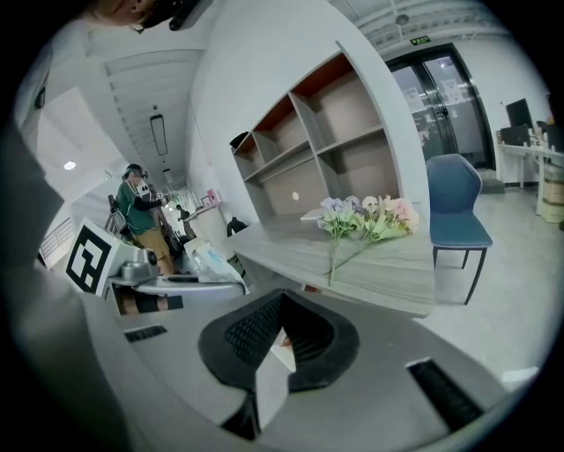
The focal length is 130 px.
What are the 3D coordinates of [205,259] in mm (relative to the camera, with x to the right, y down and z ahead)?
(-72, 36, 112)

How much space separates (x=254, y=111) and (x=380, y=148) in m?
0.76

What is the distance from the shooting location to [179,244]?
3.31 meters

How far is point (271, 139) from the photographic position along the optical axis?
2.286ft

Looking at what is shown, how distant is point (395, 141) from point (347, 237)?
303 millimetres

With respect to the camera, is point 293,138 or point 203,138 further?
point 203,138

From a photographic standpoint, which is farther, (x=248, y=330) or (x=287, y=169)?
(x=287, y=169)

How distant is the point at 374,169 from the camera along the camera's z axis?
1.408ft

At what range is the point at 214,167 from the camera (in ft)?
5.07

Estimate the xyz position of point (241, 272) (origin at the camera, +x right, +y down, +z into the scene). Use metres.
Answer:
(-0.409, 0.519, 1.263)

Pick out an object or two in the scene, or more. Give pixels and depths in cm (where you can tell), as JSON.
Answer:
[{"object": "chair", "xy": [456, 207]}, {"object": "flowers", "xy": [366, 219], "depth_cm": 32.7}]

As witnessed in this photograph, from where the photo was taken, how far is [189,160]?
8.704 ft

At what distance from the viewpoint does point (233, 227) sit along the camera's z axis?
140.3 centimetres

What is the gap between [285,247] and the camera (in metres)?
0.45

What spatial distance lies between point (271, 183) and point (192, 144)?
2.22 m

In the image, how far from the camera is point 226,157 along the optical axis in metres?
1.21

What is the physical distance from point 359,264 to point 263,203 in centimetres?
85.3

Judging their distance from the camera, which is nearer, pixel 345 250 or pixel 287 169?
pixel 345 250
